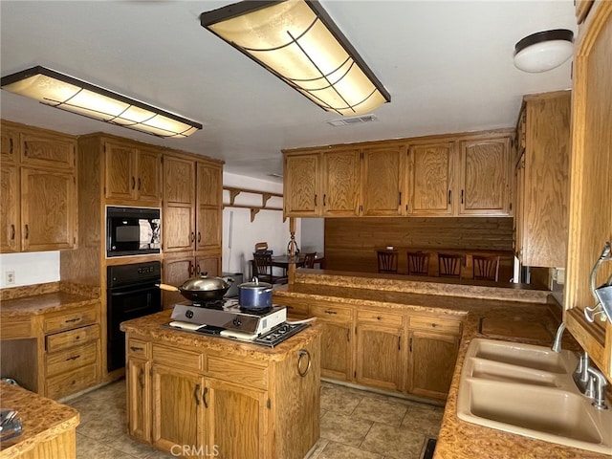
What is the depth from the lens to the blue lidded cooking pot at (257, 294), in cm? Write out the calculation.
Edges: (255, 277), (255, 312)
Actual size across the line of sight ≈ 21.0 cm
Apparent size = 312 - 277 = 35 px
Focal length ≈ 350 px
Depth = focal length × actual size / apparent size = 350 × 21.0 / 35 = 210.0 cm
